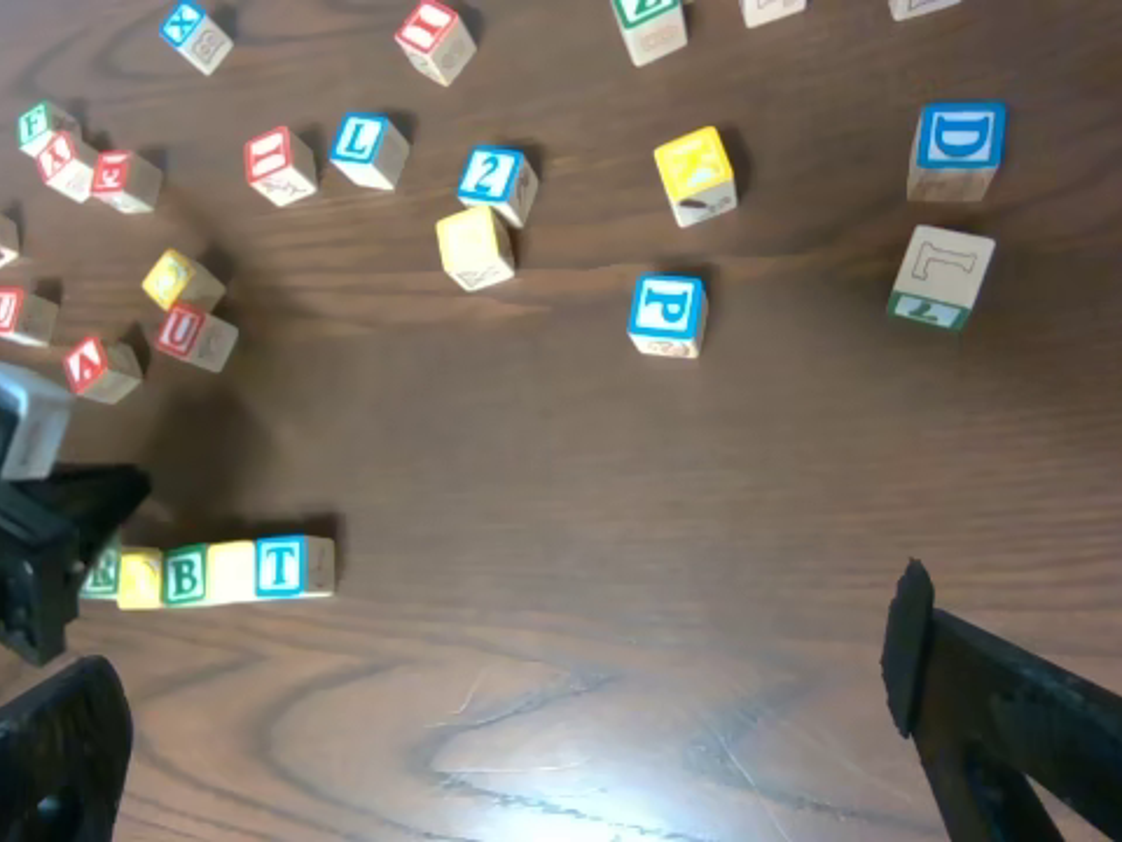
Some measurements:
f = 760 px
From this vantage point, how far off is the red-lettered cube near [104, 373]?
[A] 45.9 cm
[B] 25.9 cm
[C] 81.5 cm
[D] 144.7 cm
A

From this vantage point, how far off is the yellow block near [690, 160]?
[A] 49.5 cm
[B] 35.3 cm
B

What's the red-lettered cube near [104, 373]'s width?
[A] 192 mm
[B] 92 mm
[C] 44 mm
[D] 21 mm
C

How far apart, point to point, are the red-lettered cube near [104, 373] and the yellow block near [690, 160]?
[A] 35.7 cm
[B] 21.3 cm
A

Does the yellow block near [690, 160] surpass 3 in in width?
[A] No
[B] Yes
A

